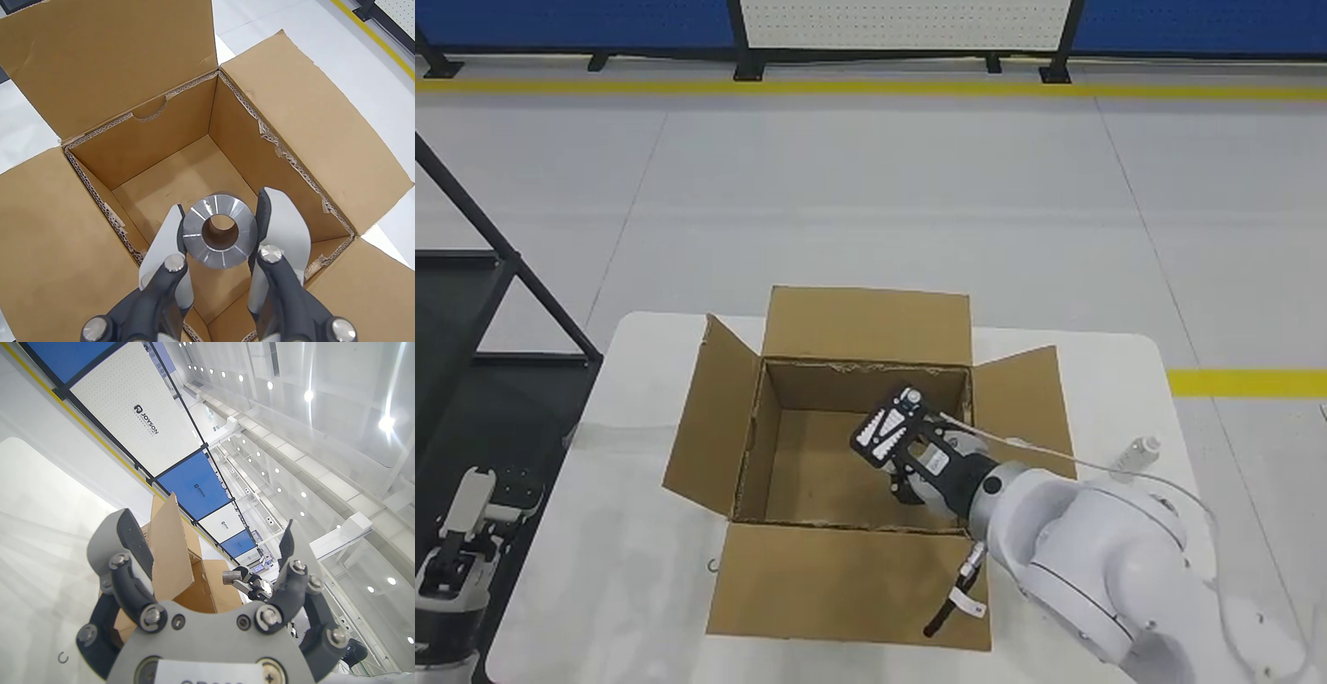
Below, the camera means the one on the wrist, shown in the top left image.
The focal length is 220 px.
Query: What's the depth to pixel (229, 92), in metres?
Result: 0.334 m
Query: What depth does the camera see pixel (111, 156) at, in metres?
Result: 0.336 m
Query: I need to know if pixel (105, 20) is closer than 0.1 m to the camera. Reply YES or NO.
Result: NO
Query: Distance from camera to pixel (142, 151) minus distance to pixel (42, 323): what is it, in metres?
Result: 0.184 m
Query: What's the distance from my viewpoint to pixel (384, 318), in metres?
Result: 0.187 m
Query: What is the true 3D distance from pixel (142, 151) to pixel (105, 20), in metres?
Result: 0.183 m
